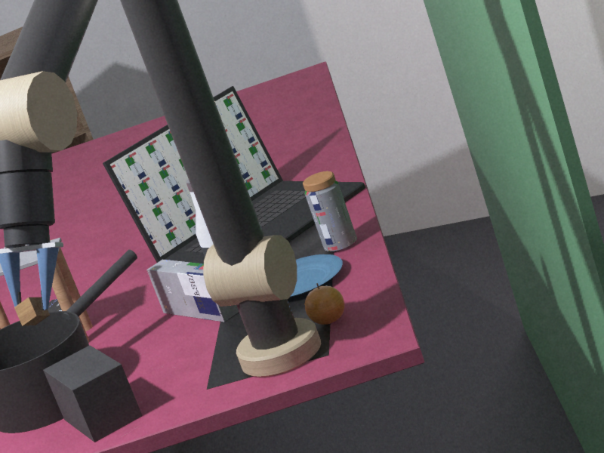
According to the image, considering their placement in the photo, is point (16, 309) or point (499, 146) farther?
point (499, 146)

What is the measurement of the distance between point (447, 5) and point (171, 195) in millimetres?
762

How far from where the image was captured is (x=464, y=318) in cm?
456.4

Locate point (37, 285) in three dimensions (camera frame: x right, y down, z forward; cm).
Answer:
(-53.1, 11.7, 320.7)

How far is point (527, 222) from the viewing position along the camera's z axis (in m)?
3.22

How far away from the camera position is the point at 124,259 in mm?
2745

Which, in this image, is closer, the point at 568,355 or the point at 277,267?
the point at 277,267

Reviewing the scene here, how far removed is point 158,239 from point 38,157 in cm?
109.4

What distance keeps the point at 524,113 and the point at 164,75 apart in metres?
0.65

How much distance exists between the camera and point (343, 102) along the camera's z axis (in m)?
5.18

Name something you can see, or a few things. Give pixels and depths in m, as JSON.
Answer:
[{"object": "box", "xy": [93, 392], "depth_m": 2.428}, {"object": "cube", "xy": [31, 311], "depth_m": 1.974}]

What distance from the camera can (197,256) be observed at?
9.909 ft

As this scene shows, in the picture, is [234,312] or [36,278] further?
[36,278]

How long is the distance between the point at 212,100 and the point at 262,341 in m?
0.39

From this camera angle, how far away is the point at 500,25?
2536 millimetres

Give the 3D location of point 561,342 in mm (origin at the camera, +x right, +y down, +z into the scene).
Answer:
(545, 244, 3357)

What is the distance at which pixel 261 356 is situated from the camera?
2.45 m

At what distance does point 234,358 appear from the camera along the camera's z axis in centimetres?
256.3
